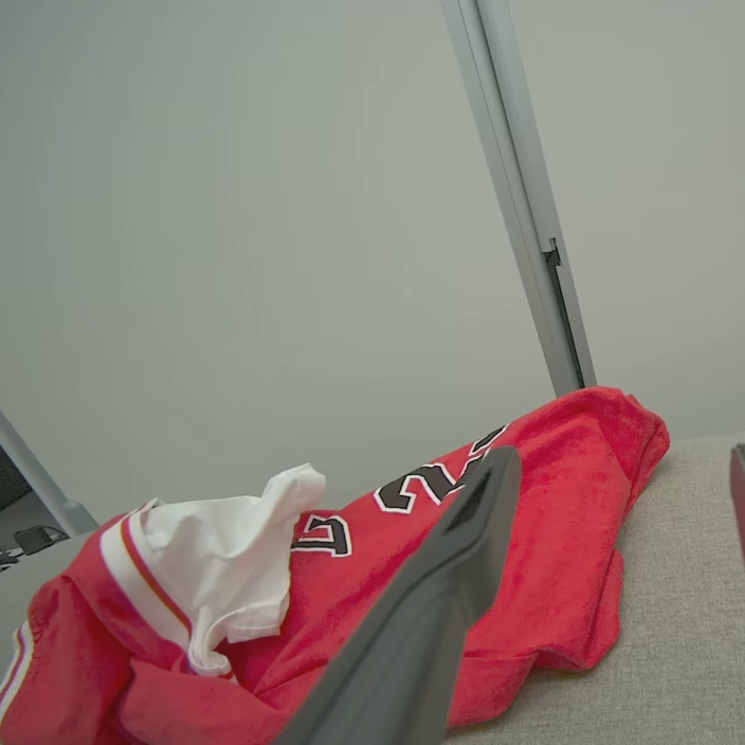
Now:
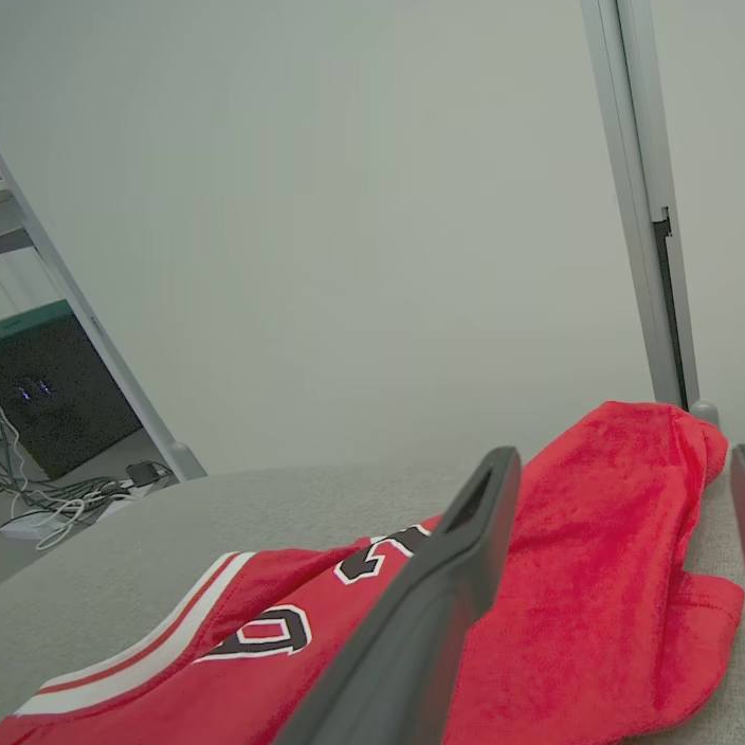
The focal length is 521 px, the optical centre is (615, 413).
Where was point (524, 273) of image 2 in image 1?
[425, 305]
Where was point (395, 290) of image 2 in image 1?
[295, 328]
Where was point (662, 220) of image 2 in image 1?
[551, 251]
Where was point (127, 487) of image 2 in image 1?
[16, 555]
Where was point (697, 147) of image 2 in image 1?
[578, 182]
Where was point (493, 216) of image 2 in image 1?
[390, 251]
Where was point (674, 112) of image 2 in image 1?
[554, 151]
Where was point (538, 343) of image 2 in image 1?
[444, 372]
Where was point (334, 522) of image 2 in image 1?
hidden
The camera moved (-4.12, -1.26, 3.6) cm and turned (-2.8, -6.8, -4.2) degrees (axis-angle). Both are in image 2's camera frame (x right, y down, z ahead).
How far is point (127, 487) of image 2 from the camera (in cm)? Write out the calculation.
Same point in image 1: (16, 555)
Lens distortion: too large to triangulate
Depth ≈ 134.8 cm
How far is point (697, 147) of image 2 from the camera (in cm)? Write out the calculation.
Same point in image 1: (578, 182)
Lens distortion: small
Corrected for the turn = (578, 182) rotated by (2.8, 6.8, 4.2) degrees = (658, 151)
Disparity in x = 658 - 697 = -39 px
Pixels from centre = 658 - 615 = 43 px
Depth = (focal length * move right - pixels from centre * move ahead) / disparity = (521 * (-4.12) - 43 * 3.6) / (-39) = (-2146.52 - 154.8) / (-39) = -2301.32 / (-39) = 59.0 cm
